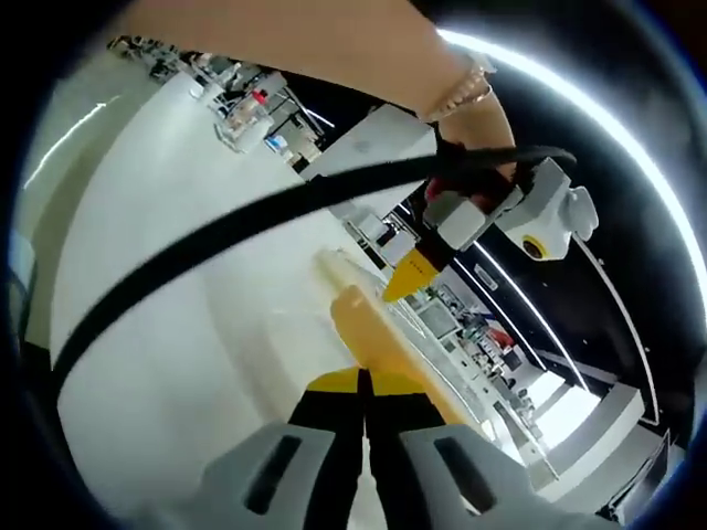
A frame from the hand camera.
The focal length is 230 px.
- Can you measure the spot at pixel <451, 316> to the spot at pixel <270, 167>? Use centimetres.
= 199.6
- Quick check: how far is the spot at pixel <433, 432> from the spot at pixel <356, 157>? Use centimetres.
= 339.5
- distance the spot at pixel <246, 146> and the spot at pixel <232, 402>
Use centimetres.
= 67.6
